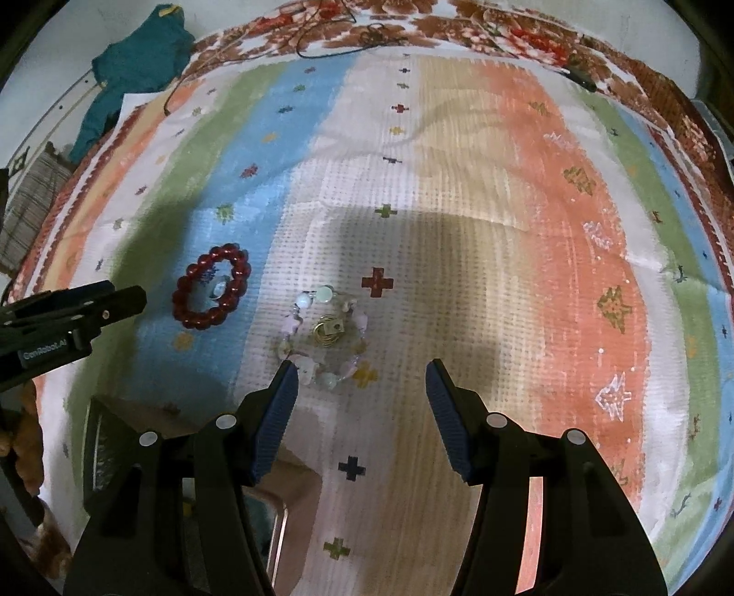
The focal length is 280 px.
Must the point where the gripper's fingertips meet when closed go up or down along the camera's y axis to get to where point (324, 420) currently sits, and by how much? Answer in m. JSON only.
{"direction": "down", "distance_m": 0.034}

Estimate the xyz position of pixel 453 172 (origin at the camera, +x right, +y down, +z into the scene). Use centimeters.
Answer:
(7.2, -10.5, 20.9)

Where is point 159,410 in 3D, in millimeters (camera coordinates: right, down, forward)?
(-157, 84, 160)

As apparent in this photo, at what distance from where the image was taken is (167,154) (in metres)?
0.288

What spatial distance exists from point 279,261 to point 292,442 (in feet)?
0.406

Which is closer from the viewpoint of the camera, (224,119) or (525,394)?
(525,394)

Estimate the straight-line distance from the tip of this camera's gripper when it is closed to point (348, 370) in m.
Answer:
0.035

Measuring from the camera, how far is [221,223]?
219 mm

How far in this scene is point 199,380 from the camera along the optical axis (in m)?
0.171

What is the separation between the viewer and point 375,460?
141mm

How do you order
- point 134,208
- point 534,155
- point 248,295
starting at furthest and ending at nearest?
point 134,208 → point 534,155 → point 248,295

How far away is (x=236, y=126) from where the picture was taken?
0.935 feet

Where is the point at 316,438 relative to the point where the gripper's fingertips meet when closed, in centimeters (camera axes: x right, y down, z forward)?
(-3.0, 4.5, 2.1)

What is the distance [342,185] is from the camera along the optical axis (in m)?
0.213

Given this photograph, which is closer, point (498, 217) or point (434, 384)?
point (434, 384)

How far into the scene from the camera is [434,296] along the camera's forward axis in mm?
173

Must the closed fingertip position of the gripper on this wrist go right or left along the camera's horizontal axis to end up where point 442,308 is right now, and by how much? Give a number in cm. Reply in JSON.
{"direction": "right", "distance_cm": 4.5}

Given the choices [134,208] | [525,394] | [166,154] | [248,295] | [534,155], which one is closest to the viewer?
[525,394]

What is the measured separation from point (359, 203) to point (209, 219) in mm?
140

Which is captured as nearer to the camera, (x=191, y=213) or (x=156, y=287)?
(x=156, y=287)

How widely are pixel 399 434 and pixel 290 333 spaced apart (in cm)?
9.1

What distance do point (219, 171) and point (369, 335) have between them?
0.242m

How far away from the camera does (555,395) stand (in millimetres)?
143

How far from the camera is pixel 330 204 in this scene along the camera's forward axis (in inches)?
8.19

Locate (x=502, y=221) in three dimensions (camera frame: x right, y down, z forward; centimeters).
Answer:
(10.2, -5.9, 18.9)

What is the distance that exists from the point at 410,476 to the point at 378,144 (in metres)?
0.263

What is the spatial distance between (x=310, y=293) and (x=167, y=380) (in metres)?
0.134
